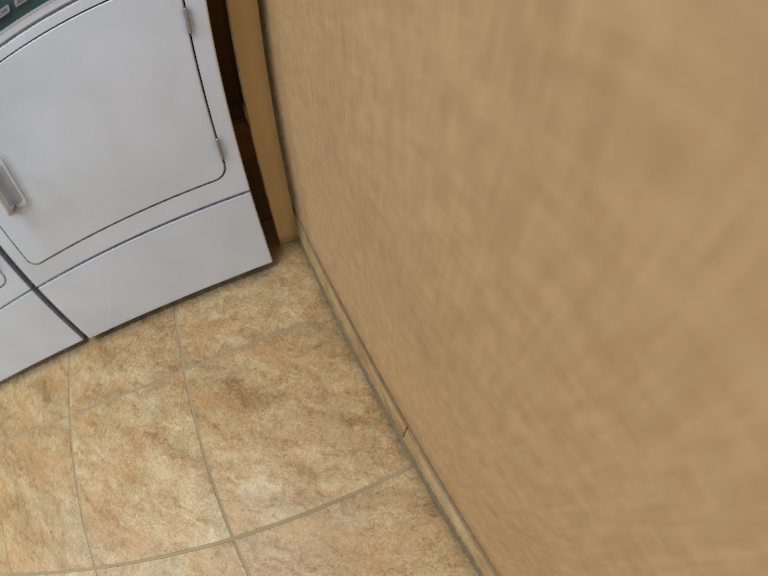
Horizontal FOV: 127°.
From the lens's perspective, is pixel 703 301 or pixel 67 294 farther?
pixel 67 294

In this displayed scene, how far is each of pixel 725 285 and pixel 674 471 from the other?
109mm

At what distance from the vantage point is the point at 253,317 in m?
0.93

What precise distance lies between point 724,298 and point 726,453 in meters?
0.08

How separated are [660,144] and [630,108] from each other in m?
0.02

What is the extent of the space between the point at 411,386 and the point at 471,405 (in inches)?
8.04

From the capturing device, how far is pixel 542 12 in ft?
0.36

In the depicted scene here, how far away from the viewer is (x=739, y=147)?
0.06m

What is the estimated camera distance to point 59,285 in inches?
25.66

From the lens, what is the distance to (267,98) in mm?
719

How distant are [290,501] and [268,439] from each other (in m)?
0.16

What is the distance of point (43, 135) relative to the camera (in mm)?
407

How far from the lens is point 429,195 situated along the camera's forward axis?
27.4cm

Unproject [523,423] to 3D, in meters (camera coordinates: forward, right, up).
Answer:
(0.260, 0.117, -0.113)

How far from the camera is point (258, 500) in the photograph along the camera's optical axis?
644 mm

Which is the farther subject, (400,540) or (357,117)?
(400,540)

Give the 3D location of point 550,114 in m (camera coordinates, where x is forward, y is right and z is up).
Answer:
(0.137, 0.078, 0.082)

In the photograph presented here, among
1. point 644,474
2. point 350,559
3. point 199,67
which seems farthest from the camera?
point 350,559

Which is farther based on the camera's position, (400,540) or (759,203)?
(400,540)

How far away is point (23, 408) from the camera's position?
67.0 centimetres

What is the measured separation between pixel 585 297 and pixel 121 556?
105.7 cm

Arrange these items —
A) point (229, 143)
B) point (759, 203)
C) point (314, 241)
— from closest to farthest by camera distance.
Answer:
point (759, 203) → point (229, 143) → point (314, 241)

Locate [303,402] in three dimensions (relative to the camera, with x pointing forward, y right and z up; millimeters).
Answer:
(794, -194, -277)
